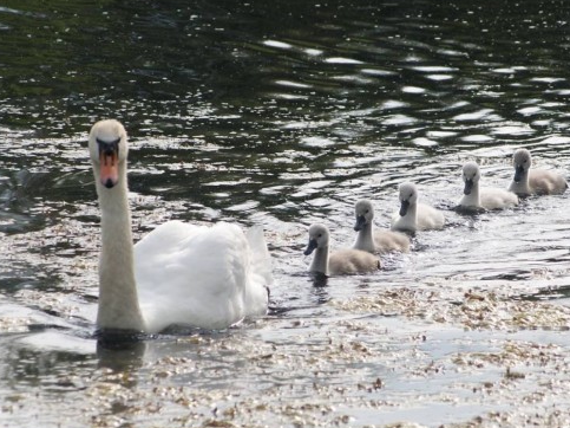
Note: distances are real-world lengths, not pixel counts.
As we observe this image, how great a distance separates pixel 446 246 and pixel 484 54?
8988mm

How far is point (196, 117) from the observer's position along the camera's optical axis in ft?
56.6

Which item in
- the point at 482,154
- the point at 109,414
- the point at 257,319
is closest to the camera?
the point at 109,414

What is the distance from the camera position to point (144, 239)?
10381mm

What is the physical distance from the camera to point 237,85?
19.2m

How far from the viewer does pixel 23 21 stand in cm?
2341

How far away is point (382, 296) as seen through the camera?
1068 centimetres

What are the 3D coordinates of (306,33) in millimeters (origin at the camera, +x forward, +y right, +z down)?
(22937, 334, -2833)

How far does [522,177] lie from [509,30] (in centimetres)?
929

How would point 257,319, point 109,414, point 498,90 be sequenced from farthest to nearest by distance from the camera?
point 498,90 > point 257,319 > point 109,414

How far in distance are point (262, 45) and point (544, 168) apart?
7.62 m

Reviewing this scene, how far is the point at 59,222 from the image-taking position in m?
12.7

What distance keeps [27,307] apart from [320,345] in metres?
2.19

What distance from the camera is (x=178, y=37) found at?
22472 millimetres

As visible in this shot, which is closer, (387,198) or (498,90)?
(387,198)

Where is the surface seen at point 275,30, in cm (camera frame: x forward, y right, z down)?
(2325, -15, -293)

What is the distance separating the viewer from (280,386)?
27.4 ft

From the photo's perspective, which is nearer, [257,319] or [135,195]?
[257,319]

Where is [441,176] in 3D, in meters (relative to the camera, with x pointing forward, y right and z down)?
(14.95, 1.61, -0.38)

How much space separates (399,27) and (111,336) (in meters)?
15.2

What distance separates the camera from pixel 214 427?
25.0 ft

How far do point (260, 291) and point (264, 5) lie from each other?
15.7 metres

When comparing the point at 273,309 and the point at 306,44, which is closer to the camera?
the point at 273,309
